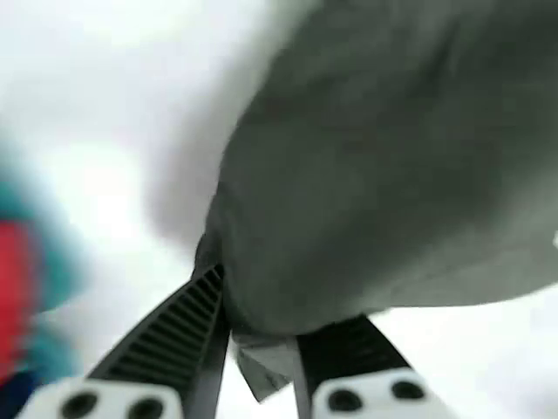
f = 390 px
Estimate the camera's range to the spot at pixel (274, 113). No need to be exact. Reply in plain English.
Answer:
Approximately 146 millimeters.
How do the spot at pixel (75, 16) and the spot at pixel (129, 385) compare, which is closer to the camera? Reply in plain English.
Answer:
The spot at pixel (129, 385) is nearer.
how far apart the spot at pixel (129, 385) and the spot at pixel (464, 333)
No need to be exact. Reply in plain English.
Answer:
Just about 196 millimeters.
